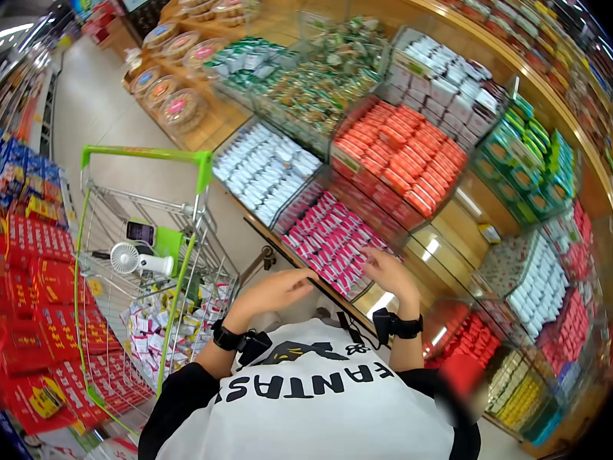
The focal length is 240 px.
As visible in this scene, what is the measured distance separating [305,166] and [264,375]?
522 millimetres

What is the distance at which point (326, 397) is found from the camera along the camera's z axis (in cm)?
20.8

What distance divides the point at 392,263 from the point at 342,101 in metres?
0.393

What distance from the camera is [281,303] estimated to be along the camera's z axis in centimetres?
36.4

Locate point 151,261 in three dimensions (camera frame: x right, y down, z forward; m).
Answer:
(-0.447, 0.099, 0.573)

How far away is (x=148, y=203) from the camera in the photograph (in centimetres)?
54.8

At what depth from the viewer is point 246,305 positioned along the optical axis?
0.352 metres

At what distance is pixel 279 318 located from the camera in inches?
51.03

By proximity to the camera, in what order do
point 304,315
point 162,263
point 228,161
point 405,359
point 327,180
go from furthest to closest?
point 304,315
point 327,180
point 228,161
point 162,263
point 405,359

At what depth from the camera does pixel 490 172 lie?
47.3 cm

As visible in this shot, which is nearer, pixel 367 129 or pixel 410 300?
pixel 410 300

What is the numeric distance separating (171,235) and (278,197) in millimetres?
362

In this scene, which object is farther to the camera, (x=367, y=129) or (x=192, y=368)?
(x=367, y=129)

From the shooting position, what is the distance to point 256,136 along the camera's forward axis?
703 millimetres

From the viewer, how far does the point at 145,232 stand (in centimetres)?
64.6

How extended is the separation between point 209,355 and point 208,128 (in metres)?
0.961

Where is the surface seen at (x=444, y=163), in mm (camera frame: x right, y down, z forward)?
(327, -152, 470)

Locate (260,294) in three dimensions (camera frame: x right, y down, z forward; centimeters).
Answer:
(-7.2, 10.3, 35.8)

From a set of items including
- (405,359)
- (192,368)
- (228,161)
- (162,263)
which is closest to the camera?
(192,368)

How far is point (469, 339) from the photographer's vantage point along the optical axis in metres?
0.554

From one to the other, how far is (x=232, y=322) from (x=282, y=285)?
0.333 feet

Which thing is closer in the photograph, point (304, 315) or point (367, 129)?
point (367, 129)

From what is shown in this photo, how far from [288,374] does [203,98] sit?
1115 mm
